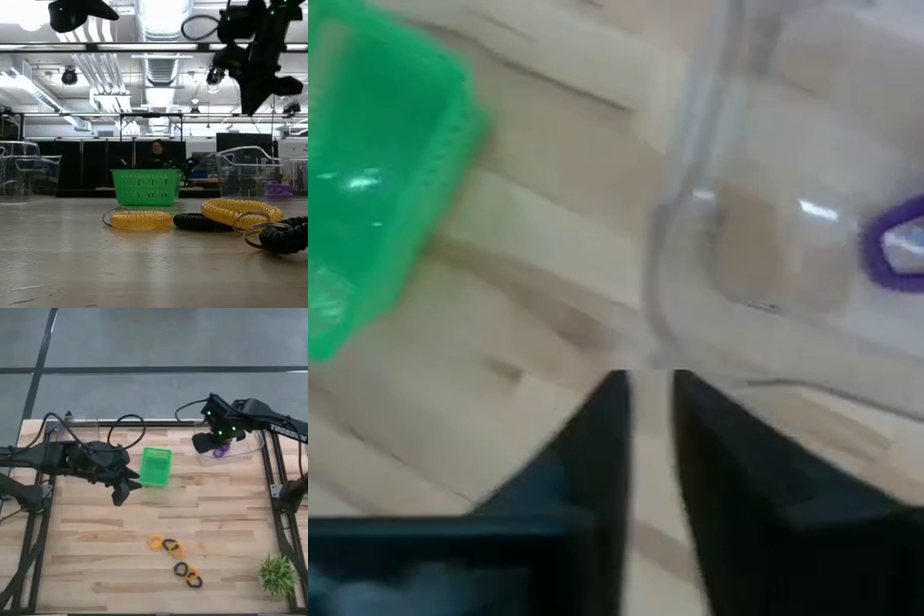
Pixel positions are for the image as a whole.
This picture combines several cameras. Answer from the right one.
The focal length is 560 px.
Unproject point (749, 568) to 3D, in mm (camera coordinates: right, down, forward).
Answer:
(16, 31, 67)

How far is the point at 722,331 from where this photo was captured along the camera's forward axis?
27.6 cm

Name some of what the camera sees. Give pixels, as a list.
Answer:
- clear bin [885, 370]

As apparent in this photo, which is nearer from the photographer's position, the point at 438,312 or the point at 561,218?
the point at 561,218

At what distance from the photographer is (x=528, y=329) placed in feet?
0.974

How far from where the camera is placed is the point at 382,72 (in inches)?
11.39

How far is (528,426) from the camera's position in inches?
11.99

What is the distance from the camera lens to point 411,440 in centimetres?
32.1

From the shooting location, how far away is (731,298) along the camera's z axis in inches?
10.73

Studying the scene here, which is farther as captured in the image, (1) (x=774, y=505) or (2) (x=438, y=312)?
(2) (x=438, y=312)

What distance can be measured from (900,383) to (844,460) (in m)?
0.046

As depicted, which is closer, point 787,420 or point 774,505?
point 774,505

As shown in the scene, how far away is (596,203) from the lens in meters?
0.280

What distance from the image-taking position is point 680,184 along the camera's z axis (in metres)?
0.270

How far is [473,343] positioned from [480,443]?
0.190 ft

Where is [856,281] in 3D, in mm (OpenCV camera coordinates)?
(112, -12, 260)

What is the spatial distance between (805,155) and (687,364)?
11.5cm

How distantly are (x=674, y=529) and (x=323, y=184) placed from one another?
0.269 meters
